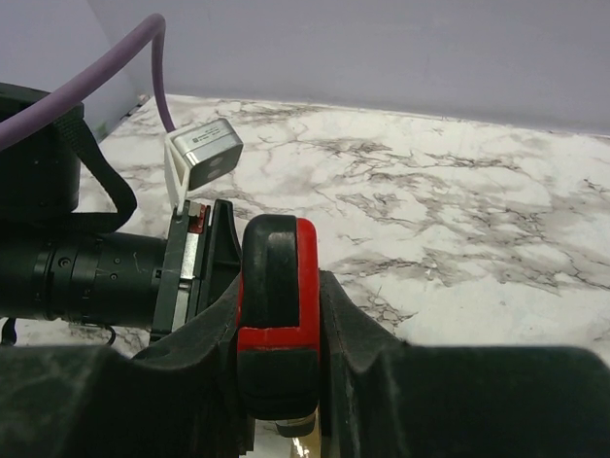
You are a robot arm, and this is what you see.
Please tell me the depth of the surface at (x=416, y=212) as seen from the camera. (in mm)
396 millimetres
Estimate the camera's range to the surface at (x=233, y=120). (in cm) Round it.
57 centimetres
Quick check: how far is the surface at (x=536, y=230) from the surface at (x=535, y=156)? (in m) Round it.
0.11 metres
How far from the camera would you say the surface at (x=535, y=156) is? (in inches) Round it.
17 inches
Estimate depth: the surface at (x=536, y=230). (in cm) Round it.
36 centimetres
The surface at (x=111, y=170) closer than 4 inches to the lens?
nope
